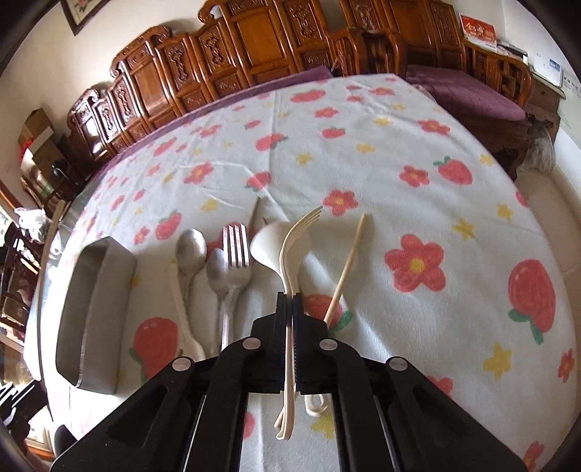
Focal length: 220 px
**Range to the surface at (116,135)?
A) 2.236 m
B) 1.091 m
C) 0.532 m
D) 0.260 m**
B) 1.091 m

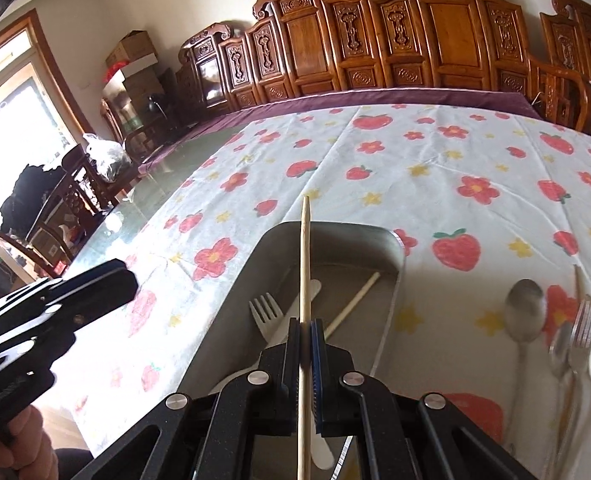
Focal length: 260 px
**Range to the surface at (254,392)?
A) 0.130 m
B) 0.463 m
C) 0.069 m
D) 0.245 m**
C) 0.069 m

